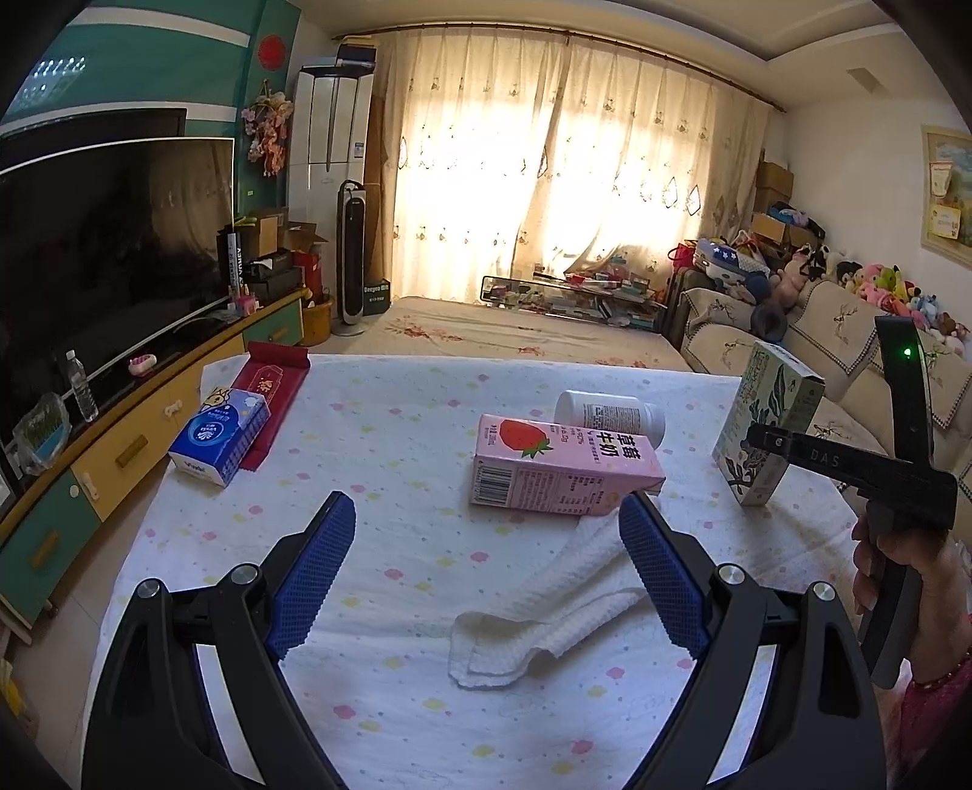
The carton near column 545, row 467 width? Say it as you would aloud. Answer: two inches
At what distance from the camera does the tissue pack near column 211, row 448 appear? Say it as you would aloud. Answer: eight inches
